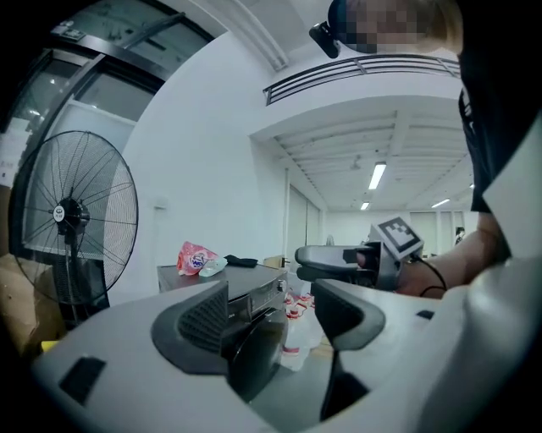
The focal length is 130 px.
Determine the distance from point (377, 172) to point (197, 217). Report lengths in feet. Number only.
10.0
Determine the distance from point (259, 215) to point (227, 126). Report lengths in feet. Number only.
4.1
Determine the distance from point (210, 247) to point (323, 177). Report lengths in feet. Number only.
10.7
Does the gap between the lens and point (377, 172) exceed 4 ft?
Yes.
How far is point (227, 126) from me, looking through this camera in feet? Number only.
4.3
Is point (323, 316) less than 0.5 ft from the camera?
Yes.
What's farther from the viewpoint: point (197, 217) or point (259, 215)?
point (259, 215)
